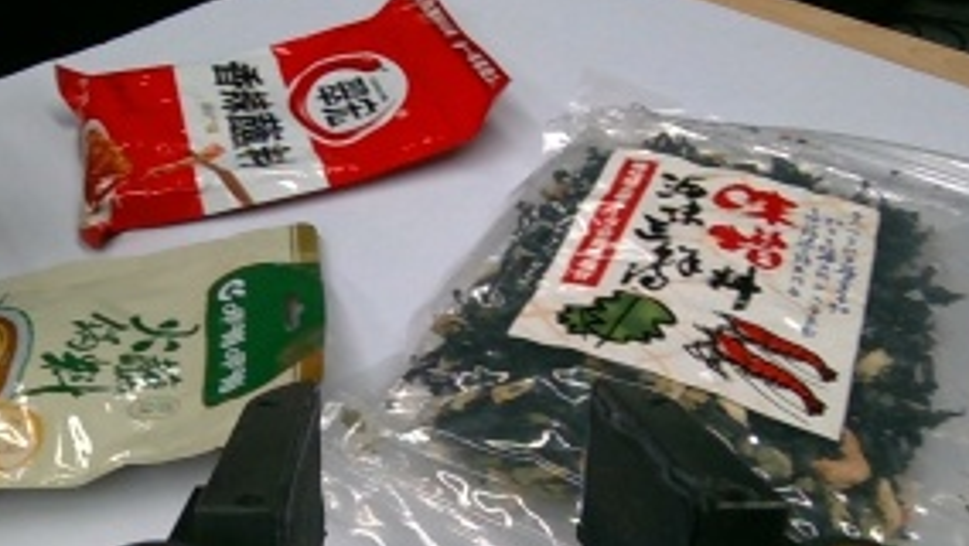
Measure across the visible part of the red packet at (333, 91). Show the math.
Physical size ≈ 20.3 cm
Opposite edges: (82, 156), (482, 54)
Size in pixels = √((482 - 82)² + (156 - 54)²) = 413 px
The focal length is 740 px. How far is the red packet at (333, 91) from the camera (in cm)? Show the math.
Distance = focal length · physical size / size in pixels = 740 · 20.3 / 413 = 36.4 cm
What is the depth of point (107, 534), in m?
0.238
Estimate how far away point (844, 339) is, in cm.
22.9
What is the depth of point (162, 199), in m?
0.337
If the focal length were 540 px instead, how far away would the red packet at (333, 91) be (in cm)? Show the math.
Distance = focal length · physical size / size in pixels = 540 · 20.3 / 413 = 26.5 cm
